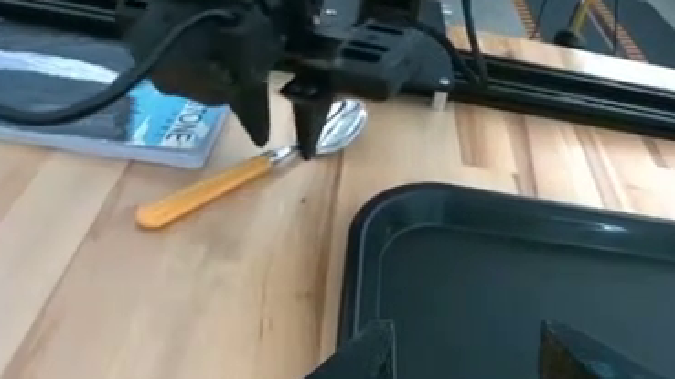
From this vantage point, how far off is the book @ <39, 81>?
Around 16.6 inches.
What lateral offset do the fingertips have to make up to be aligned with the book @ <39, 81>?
Left: 11.1 inches.
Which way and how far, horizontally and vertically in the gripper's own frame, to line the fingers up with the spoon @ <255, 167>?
Left: 4.8 inches, down: 1.5 inches.
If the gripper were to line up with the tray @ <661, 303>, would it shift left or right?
Right.
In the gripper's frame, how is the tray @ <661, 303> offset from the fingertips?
Right: 6.0 inches, down: 4.8 inches, forward: 10.2 inches.
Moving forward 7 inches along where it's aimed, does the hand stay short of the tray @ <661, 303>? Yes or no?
Yes.
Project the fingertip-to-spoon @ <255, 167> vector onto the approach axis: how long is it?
Around 11.5 inches.
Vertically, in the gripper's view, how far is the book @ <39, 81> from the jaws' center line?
Up: 0.5 inches.
